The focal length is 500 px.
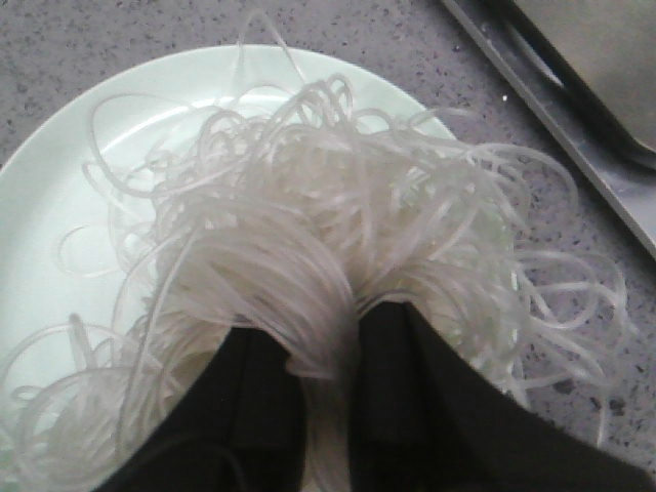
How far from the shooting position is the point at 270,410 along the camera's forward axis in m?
0.080

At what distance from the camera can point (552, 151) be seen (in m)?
0.205

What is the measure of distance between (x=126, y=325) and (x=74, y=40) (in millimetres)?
136

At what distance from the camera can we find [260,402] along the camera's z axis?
81 mm

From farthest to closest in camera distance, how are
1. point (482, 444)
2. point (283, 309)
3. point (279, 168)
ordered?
point (279, 168) > point (283, 309) > point (482, 444)

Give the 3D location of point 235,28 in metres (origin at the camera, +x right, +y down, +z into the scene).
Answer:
(-0.043, -0.089, 0.231)

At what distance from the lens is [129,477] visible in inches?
2.55

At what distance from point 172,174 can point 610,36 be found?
0.553 feet

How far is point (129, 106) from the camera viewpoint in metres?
0.199

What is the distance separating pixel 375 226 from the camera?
0.409ft

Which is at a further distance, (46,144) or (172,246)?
(46,144)

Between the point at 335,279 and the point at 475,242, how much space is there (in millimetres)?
52

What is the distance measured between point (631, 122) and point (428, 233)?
0.302 feet

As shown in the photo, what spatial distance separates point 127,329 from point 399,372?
0.118 metres

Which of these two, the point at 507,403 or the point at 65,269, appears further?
the point at 65,269

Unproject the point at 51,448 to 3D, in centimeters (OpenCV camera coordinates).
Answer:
(-8.2, 6.6, 14.9)

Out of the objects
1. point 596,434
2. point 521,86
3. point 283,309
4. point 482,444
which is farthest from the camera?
point 521,86

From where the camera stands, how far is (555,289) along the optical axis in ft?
0.604

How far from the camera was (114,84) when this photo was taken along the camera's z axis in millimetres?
194

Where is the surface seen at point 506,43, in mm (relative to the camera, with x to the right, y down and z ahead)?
(68, -69, 194)

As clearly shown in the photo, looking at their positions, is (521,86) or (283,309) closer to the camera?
(283,309)

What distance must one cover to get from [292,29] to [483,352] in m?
0.166

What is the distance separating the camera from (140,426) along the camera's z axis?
0.124 m
